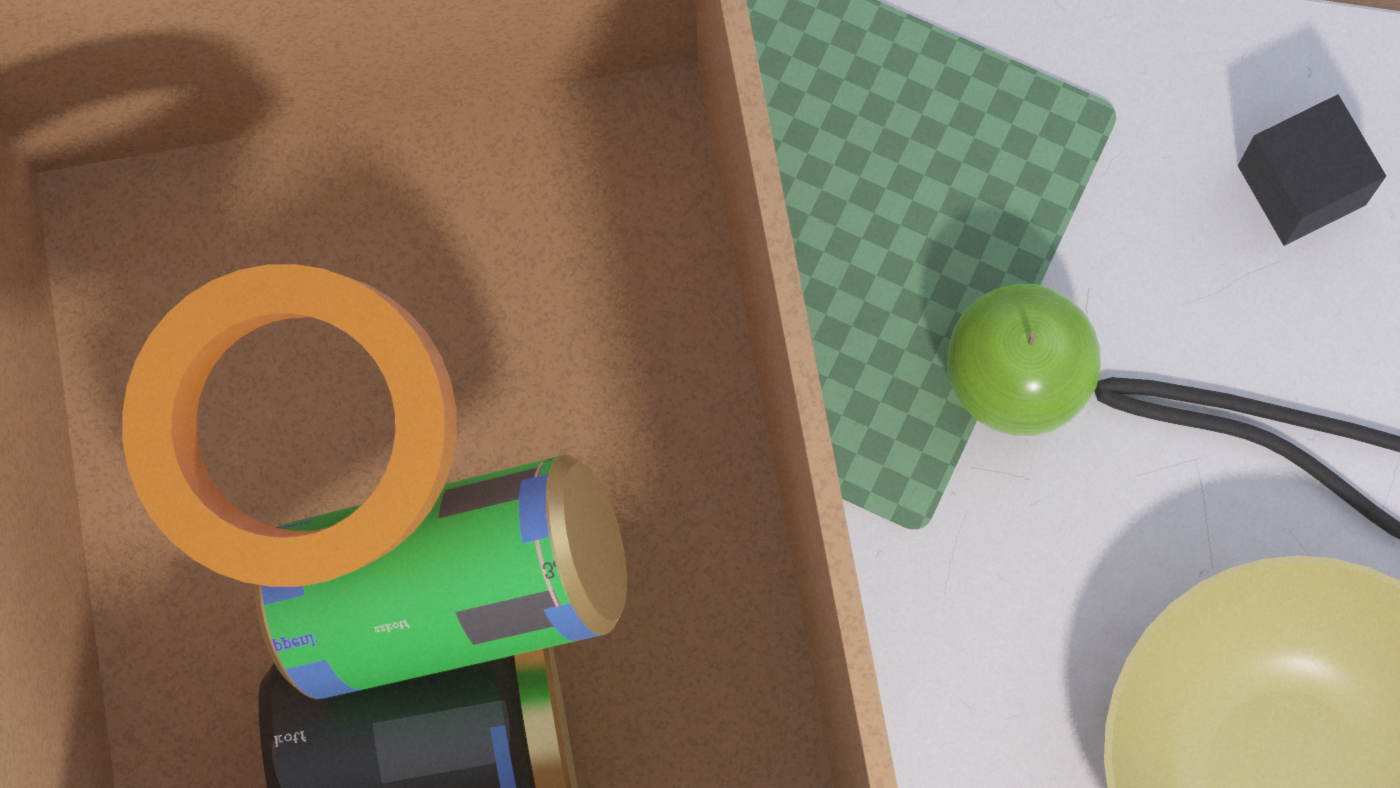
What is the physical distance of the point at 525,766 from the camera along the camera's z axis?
1.079 metres

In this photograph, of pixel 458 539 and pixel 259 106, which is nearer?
pixel 458 539

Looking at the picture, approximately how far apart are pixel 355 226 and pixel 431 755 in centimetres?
25.2

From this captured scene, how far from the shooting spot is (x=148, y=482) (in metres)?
0.982

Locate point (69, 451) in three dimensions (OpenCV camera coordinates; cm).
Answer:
(-25.8, 2.4, 118.7)

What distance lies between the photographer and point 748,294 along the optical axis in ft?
3.783

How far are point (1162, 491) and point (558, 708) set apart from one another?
10.75 inches

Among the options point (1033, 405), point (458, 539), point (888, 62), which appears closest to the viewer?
point (458, 539)

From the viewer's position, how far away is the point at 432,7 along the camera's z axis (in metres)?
1.122

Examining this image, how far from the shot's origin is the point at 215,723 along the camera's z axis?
116.4 centimetres

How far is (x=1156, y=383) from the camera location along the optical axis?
3.914ft

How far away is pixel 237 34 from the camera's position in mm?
1114

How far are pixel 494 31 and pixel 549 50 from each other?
3.7 centimetres

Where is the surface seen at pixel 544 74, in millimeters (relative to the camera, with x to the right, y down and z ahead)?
(-65, -134, 1214)

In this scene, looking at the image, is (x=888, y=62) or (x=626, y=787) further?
(x=888, y=62)

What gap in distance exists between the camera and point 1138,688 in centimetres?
113.6

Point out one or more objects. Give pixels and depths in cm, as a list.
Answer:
- block (1311, 169): 117.9 cm

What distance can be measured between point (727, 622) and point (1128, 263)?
0.743 ft
